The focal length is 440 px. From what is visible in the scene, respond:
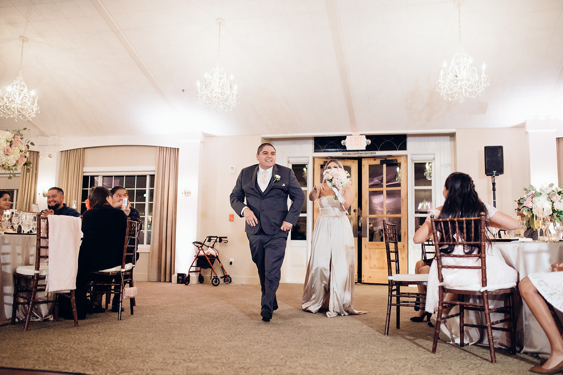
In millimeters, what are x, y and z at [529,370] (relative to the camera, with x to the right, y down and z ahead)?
(1470, 1090, 2621)

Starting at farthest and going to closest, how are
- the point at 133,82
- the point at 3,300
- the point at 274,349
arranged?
the point at 133,82 → the point at 3,300 → the point at 274,349

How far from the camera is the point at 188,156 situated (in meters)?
8.53

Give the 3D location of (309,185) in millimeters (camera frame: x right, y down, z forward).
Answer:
(557, -32, 8695)

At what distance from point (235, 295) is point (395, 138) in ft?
14.1

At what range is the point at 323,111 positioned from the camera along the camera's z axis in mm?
7668

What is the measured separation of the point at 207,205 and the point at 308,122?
2556 mm

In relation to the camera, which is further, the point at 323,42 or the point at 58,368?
the point at 323,42

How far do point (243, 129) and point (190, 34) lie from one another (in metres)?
2.40

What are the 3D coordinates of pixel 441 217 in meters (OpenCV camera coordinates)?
(1.14, 0.21, 3.15)

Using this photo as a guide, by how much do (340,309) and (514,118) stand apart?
493 centimetres

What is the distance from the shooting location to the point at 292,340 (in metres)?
3.38

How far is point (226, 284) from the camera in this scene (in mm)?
8109

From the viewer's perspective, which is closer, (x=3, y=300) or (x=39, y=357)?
(x=39, y=357)

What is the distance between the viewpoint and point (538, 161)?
725 cm

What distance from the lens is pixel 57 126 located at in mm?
8867

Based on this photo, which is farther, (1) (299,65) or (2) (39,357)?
(1) (299,65)

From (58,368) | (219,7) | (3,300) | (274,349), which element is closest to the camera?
(58,368)

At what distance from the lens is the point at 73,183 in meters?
9.16

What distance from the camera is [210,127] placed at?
8.46 metres

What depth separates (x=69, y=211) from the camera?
5.22 meters

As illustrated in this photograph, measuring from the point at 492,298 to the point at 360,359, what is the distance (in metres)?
1.18

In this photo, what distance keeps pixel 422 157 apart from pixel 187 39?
4.72 m
